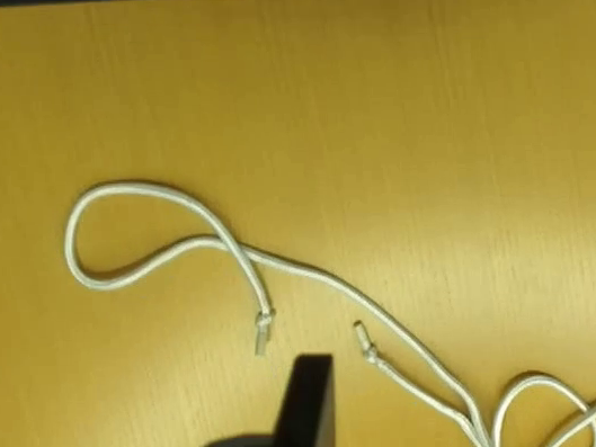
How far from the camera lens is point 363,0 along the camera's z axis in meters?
0.527

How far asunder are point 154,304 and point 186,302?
0.021 metres

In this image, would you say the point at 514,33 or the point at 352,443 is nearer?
the point at 514,33

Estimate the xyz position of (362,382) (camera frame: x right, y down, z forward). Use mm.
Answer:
(44, 110, 564)

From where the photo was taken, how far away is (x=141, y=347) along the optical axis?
577 millimetres

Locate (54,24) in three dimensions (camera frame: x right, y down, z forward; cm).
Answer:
(-15.1, -12.5, 55.3)

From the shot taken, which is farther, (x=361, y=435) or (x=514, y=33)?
(x=361, y=435)

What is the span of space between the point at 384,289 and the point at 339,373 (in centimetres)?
6.7

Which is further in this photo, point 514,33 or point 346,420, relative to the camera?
point 346,420

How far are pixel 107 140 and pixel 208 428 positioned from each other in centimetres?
20.6

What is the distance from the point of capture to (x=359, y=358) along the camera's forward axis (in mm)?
560

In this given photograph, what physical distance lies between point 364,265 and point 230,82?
146 mm

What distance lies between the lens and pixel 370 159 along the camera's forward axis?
0.540 meters

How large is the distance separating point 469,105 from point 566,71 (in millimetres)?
65

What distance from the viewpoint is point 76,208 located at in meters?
0.567

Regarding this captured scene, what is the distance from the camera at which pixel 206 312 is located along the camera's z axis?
56.7cm

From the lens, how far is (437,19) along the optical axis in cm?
52.3

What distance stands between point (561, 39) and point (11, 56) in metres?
0.349

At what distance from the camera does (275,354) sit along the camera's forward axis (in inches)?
22.28

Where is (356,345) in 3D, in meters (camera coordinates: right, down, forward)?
(0.040, 0.083, 0.558)

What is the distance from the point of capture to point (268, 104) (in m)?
0.543
